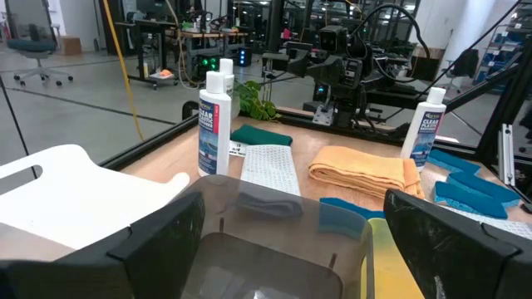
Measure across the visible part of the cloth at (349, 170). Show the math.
Real span ~ 19.2 cm
Endpoints: (311, 163), (419, 183)
Span in pixels = sqrt((419 - 311)**2 + (183 - 163)**2) = 110 px
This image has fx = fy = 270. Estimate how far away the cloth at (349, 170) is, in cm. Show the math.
Distance = focal length * real span / span in pixels = 270 * 19.2 / 110 = 47.1 cm
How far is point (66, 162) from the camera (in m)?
0.35
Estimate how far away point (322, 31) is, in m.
0.57
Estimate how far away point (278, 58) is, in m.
1.15
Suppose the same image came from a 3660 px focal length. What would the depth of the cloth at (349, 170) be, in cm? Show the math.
Distance = focal length * real span / span in pixels = 3660 * 19.2 / 110 = 638.8 cm
